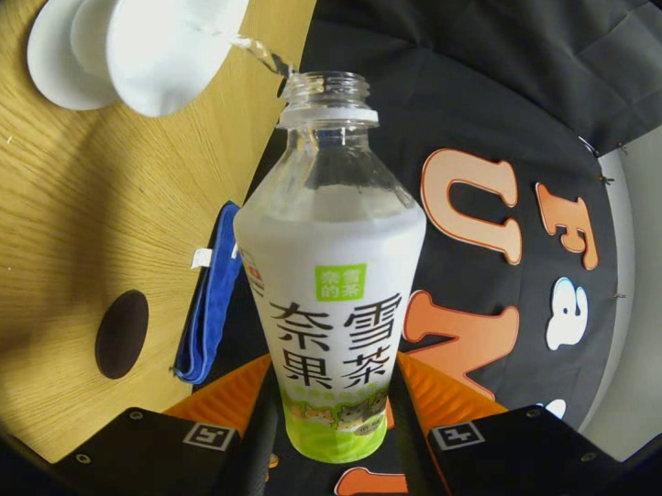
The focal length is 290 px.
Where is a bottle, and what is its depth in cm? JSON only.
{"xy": [331, 223], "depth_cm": 6.4}
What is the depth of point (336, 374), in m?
0.082
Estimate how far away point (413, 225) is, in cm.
7.0
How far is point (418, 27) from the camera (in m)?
0.552
